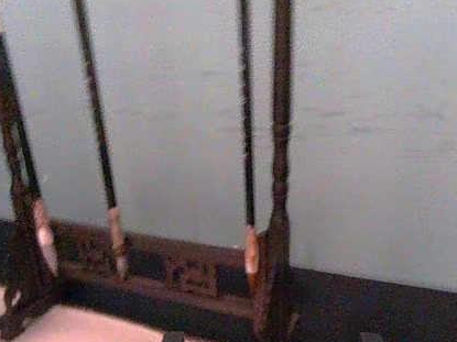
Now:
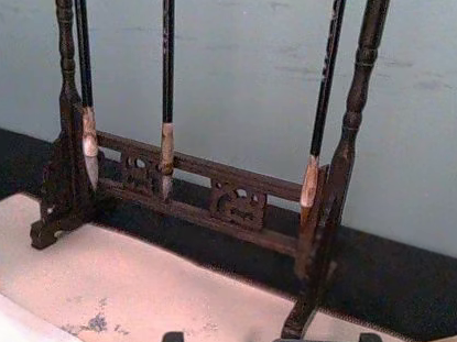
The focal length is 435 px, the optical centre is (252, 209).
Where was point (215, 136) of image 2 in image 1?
[172, 199]
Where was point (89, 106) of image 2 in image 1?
[38, 198]
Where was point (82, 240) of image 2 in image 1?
[49, 325]
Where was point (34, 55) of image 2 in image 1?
out of view
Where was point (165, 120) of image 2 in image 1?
[110, 205]
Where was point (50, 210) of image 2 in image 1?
[14, 302]
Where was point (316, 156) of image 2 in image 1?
[252, 225]
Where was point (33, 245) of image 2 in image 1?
[2, 338]
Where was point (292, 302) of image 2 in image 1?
out of view
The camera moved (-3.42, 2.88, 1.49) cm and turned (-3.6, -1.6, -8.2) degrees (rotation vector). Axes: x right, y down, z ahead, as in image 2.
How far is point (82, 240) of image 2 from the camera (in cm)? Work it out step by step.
Match in image 1: (49, 325)
Lens distortion: small
Without the rotation = (49, 325) rotated by (3.6, 1.6, 8.2) degrees = (54, 267)
Disparity in x = 54 - 82 = -28 px
Pixels from centre = 54 - 252 = -198 px
Depth = (focal length · move right - pixels from centre · move ahead) / disparity = (435 · (-3.42) - (-198) · 1.49) / (-28) = (-1487.7 - (-295.02)) / (-28) = -1192.68 / (-28) = 42.6 cm
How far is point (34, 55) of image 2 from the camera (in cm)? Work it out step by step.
Match in image 1: out of view, so can't triangulate
Depth ≈ 60.3 cm
